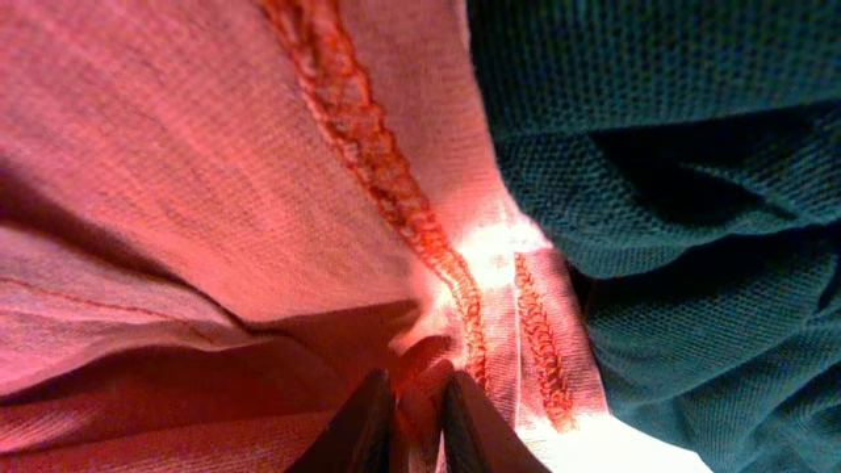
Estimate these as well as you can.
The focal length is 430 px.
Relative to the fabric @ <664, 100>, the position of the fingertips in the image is lower.
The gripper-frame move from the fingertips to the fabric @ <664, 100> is 2.3 centimeters right, 6.6 centimeters up and 3.1 centimeters back.
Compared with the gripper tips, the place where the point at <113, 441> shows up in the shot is lower.
